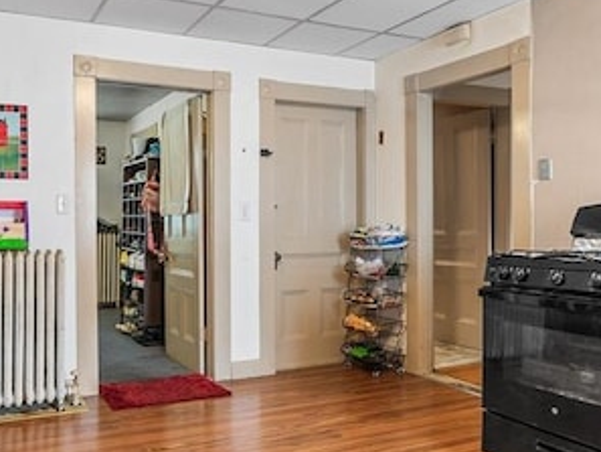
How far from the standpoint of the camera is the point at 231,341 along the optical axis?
4647 millimetres

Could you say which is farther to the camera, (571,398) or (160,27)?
(160,27)

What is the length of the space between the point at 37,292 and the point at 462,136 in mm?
4101

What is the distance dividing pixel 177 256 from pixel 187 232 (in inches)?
13.3

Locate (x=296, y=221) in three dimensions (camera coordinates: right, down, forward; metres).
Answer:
(-0.05, -0.03, 5.05)

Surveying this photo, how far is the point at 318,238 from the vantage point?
515 cm

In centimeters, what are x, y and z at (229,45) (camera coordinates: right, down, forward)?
(-53, -132, 465)

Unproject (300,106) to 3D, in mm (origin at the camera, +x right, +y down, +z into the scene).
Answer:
(-17, -943, 5069)

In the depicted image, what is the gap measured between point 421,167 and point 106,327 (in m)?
4.06

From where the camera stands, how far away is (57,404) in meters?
3.74

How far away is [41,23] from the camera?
13.0 ft

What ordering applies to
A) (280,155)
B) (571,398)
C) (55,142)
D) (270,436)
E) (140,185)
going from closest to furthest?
(571,398) → (270,436) → (55,142) → (280,155) → (140,185)

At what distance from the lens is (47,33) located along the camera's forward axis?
4.00 meters

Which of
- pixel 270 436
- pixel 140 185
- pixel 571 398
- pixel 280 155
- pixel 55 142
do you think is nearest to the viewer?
pixel 571 398

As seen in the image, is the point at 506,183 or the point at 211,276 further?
the point at 506,183

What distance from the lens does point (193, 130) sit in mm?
4897

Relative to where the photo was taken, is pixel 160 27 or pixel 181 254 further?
pixel 181 254

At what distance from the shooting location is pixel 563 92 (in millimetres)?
3690

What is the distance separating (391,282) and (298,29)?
6.54 feet

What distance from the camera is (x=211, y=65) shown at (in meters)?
4.59

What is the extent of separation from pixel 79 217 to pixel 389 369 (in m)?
2.59

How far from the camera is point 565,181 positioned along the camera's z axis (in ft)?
12.0

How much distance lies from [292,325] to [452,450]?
6.64ft
